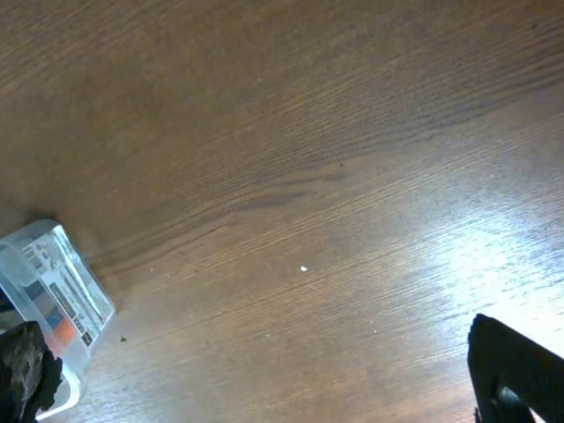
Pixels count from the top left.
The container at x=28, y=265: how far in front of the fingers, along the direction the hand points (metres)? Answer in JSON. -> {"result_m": 0.170}
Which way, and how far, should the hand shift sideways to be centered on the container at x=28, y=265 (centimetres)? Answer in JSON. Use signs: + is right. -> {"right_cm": -15.3}
